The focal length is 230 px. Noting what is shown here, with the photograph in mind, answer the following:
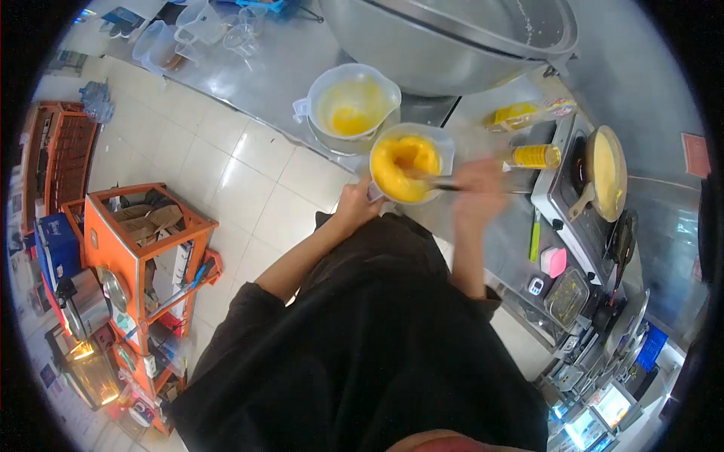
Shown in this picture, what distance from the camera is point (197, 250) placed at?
1303 millimetres

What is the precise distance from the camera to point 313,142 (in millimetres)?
555

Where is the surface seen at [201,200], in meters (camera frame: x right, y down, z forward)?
(-1.159, -0.231, 1.367)

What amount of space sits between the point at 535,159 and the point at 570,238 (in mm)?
364

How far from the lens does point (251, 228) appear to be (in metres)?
1.420

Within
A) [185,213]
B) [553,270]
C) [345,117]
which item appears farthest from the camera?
[185,213]

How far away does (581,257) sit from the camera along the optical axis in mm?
601

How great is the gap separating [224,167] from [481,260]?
1.596 metres

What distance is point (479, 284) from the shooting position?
321mm

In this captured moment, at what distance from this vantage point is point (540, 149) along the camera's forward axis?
1.496 ft

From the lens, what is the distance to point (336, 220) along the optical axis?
419 millimetres

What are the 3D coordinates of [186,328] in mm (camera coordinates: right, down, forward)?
(-1487, 816, 1411)

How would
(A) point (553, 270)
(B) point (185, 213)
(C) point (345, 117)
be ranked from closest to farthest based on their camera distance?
(C) point (345, 117) → (A) point (553, 270) → (B) point (185, 213)

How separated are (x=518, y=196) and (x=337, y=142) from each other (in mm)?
580

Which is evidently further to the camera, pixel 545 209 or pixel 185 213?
pixel 185 213

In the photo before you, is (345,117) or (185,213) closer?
(345,117)

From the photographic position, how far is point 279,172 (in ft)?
4.451

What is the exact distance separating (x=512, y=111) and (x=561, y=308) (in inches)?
35.10

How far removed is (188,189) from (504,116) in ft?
6.153

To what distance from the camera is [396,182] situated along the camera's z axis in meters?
0.418

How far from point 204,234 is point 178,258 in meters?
0.254

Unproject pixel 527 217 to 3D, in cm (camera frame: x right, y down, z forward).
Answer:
(55.6, -4.8, 63.5)
